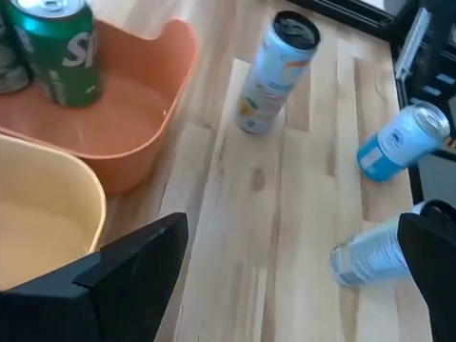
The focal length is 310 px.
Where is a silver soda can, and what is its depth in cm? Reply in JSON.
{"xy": [291, 37], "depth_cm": 30.9}
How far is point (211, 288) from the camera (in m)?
0.33
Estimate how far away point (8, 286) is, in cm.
26.7
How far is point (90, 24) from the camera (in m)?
0.29
